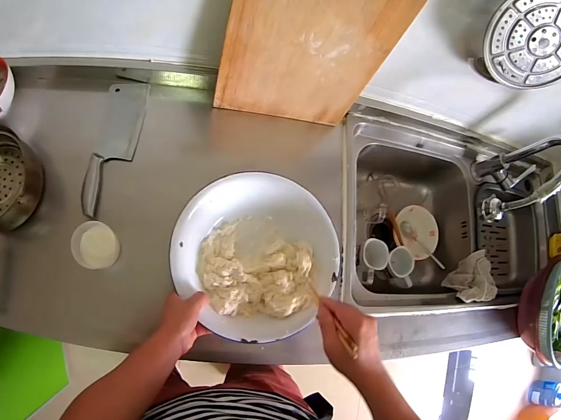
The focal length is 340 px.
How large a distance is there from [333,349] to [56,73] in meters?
0.828

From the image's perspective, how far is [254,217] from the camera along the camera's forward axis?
1.990 feet

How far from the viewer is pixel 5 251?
537 millimetres

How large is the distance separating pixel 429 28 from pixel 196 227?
510 mm

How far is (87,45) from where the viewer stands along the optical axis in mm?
512

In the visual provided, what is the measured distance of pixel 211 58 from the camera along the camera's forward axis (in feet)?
1.850

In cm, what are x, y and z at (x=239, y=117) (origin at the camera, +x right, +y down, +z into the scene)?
(-8.3, -19.0, 68.5)

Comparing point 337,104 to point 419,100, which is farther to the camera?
point 419,100

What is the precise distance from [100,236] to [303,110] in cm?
44.4

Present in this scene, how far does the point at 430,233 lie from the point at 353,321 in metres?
0.590

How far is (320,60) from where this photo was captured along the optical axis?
0.525 m

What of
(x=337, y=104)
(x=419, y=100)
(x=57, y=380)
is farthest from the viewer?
(x=57, y=380)

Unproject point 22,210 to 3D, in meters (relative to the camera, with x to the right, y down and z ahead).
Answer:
(-0.435, 0.003, 0.461)

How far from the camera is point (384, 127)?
2.440ft

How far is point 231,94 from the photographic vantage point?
60.6 centimetres

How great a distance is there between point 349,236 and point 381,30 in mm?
387

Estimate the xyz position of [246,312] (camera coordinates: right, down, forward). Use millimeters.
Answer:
(-55, 173, 556)

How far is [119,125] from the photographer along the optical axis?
0.577 meters

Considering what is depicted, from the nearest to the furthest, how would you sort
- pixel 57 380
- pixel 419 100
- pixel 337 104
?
1. pixel 337 104
2. pixel 419 100
3. pixel 57 380

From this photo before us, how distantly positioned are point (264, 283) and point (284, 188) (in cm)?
16.3

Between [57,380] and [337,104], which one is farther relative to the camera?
[57,380]

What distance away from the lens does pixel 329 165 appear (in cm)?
79.2
